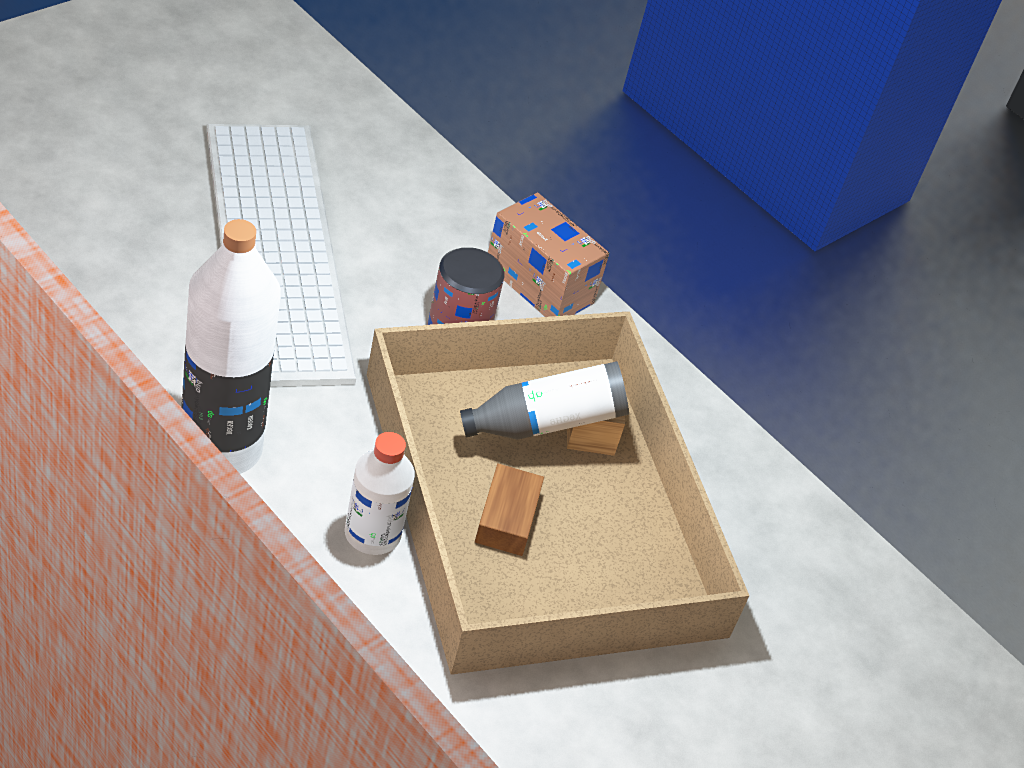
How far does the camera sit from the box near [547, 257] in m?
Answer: about 2.02 meters
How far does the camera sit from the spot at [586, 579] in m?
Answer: about 1.81 meters
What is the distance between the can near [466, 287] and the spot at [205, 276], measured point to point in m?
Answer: about 0.36 meters
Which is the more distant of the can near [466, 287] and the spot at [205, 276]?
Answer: the can near [466, 287]
